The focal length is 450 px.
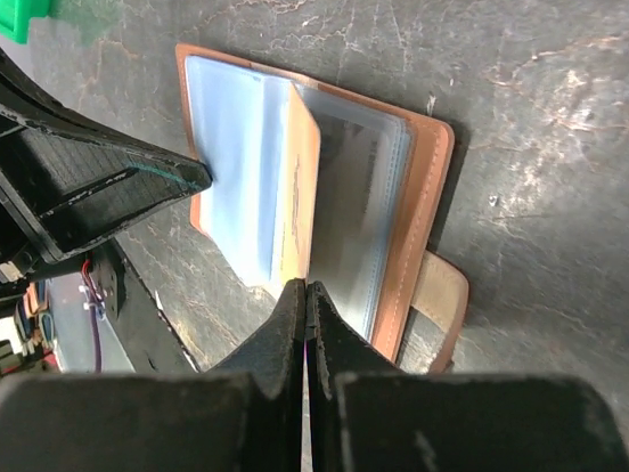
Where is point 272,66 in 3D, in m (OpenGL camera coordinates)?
(-0.017, 0.071, -0.188)

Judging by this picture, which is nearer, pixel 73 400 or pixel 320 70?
pixel 73 400

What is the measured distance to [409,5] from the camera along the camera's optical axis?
0.133 metres

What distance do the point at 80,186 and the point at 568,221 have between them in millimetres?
204

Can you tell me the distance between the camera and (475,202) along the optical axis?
0.129 m

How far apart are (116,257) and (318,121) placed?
321mm

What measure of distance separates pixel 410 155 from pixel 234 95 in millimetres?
95

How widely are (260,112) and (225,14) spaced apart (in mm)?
61

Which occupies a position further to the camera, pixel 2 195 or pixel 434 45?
pixel 2 195

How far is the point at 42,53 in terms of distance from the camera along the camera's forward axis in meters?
0.494

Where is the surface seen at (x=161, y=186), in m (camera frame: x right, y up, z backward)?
(-0.077, 0.025, -0.223)

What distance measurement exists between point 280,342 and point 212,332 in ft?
0.690

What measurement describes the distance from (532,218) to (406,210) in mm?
37

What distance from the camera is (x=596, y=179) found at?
0.343 feet

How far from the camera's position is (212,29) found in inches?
8.56

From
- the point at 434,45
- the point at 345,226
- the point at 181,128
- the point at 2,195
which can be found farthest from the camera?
the point at 181,128

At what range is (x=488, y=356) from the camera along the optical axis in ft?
0.448

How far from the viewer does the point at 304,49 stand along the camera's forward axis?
171 millimetres

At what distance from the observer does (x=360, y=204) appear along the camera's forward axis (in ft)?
0.499

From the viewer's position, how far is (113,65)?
0.332 m

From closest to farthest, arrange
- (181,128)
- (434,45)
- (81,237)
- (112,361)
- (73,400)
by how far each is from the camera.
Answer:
(73,400) < (434,45) < (81,237) < (181,128) < (112,361)

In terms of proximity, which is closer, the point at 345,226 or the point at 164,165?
the point at 345,226

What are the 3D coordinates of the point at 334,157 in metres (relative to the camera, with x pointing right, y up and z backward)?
(0.007, 0.027, -0.156)
